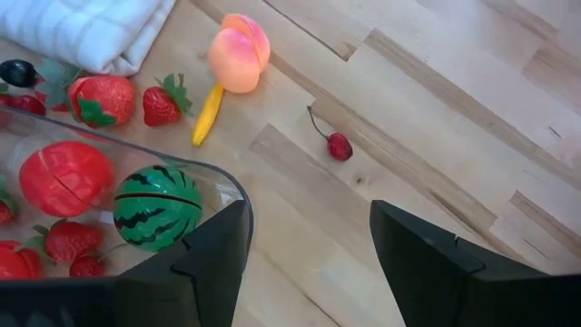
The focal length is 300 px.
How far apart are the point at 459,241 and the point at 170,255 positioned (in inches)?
2.73

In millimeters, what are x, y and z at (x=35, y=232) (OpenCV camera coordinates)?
(-219, 60, 252)

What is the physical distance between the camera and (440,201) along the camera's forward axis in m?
0.250

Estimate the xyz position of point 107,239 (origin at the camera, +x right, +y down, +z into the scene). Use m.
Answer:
(-0.155, 0.066, 0.250)

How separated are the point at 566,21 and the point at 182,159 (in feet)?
1.206

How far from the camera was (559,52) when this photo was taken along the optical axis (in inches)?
10.37

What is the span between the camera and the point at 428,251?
2.81 inches

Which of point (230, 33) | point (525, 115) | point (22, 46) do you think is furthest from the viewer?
point (22, 46)

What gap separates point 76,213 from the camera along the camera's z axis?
211 mm

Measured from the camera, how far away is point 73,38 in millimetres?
238

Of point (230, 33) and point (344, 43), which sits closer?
point (230, 33)

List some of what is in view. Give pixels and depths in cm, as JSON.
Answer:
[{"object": "cherry", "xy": [339, 145], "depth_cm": 24.4}, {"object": "watermelon", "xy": [157, 207], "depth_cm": 19.5}]

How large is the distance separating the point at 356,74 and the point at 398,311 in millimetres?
204

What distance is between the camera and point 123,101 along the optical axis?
0.242 meters

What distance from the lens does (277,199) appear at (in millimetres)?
255

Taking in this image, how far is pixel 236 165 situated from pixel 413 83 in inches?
6.86

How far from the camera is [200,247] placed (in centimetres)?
6.8

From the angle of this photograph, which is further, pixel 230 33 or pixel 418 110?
pixel 418 110
